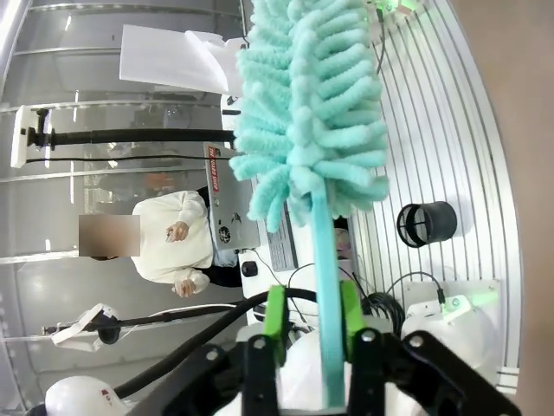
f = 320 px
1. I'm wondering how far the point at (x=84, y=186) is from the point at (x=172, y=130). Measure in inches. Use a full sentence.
The direct distance between the point at (x=172, y=130) and the point at (x=84, y=186) works out to 107.5 inches.
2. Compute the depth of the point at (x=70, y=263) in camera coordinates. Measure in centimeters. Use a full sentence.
The point at (x=70, y=263) is at a depth of 246.1 centimeters.
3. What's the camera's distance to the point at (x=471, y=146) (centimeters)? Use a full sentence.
Relative to the camera, the point at (x=471, y=146) sits at a depth of 47.2 centimeters.
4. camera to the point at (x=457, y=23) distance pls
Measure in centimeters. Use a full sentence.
Relative to the camera, the point at (x=457, y=23) sits at a depth of 43.7 centimeters.
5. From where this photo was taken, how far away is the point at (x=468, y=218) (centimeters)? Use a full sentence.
The camera sees the point at (x=468, y=218) at a depth of 48.9 centimeters.
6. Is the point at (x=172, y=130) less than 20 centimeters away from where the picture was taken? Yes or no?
no
